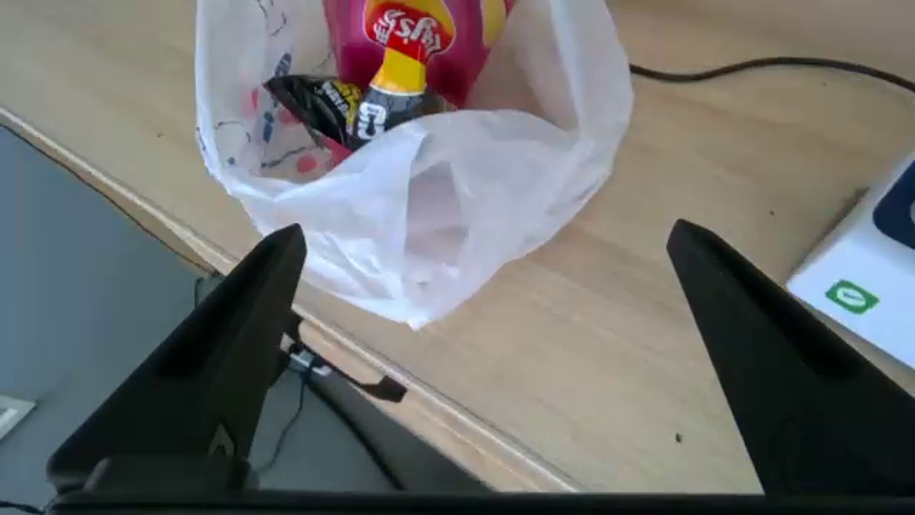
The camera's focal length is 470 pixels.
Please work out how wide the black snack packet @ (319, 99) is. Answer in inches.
1.2 inches.
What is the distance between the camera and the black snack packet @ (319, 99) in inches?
11.1 inches.
